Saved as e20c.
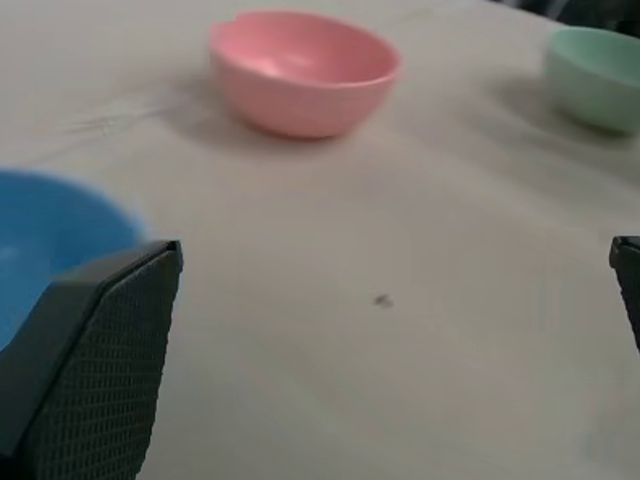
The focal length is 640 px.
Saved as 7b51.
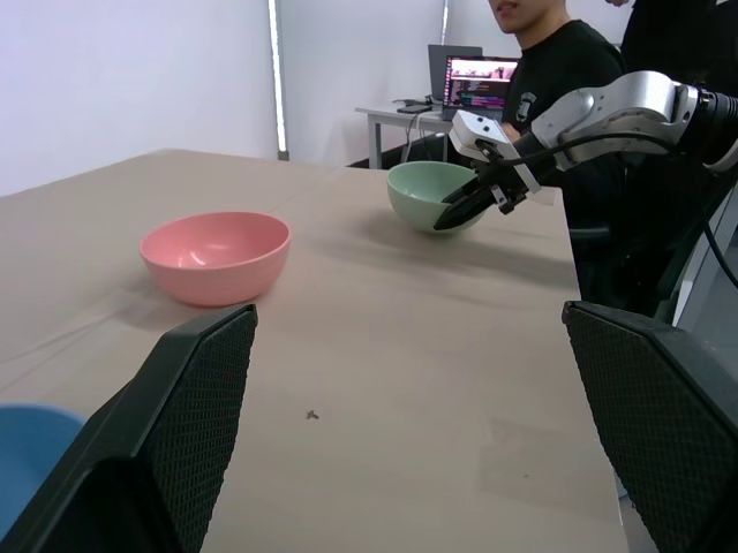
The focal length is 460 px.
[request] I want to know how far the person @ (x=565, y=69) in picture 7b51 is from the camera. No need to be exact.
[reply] 905 millimetres
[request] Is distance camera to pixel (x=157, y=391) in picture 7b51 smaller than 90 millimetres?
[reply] Yes
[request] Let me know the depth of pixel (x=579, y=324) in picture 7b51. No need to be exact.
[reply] 97 millimetres
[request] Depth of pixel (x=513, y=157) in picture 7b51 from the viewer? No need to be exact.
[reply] 446 millimetres
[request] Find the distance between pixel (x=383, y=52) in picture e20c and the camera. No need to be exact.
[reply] 442 millimetres
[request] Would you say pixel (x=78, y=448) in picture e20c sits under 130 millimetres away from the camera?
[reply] Yes
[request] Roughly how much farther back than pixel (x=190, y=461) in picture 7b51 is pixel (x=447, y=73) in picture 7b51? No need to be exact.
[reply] 1400 millimetres
